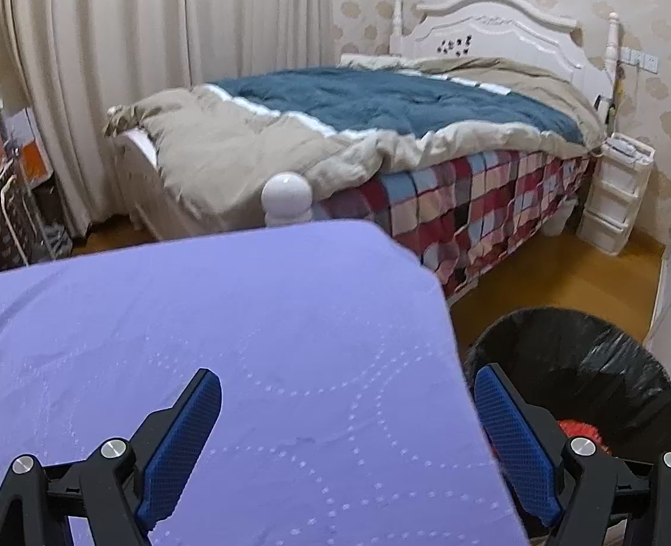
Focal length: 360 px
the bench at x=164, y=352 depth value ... 25.2 cm
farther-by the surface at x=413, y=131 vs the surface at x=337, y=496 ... 45.2 cm
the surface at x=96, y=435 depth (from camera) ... 18.8 cm
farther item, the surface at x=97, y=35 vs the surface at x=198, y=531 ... the surface at x=97, y=35
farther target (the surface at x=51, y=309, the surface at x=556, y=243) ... the surface at x=556, y=243
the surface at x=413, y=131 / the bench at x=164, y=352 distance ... 55.8 cm
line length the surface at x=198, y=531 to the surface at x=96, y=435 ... 10.3 cm
